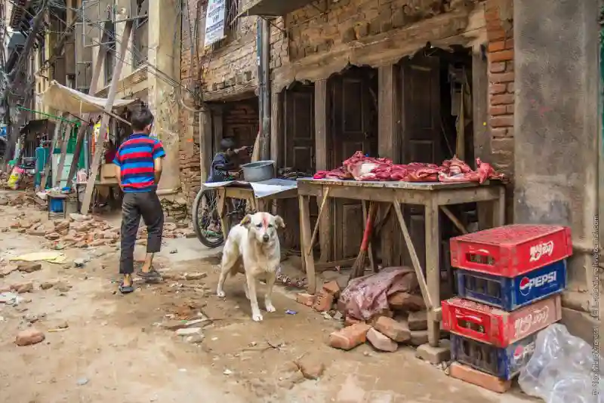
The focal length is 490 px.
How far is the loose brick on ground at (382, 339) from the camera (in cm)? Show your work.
Endpoints: (366, 333), (395, 351)
Actual size ≈ 28.4 cm
Size in pixels = √((395 - 366)² + (351 - 333)²) = 34 px
Depth = focal length · actual size / size in pixels = 490 · 28.4 / 34 = 409.3 cm
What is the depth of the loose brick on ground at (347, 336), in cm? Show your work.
Endpoints: (329, 344), (371, 326)
Actual size ≈ 39.0 cm
Size in pixels = √((371 - 329)² + (344 - 326)²) = 46 px
Depth = focal length · actual size / size in pixels = 490 · 39.0 / 46 = 415.4 cm
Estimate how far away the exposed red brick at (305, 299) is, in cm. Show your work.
Endpoints: (296, 295), (314, 301)
Actual size ≈ 21.5 cm
Size in pixels = √((314 - 296)² + (301 - 295)²) = 19 px
Depth = focal length · actual size / size in pixels = 490 · 21.5 / 19 = 554.5 cm
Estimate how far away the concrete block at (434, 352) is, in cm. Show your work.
Endpoints: (415, 355), (450, 347)
Actual size ≈ 28.1 cm
Size in pixels = √((450 - 415)² + (355 - 347)²) = 36 px
Depth = focal length · actual size / size in pixels = 490 · 28.1 / 36 = 382.5 cm
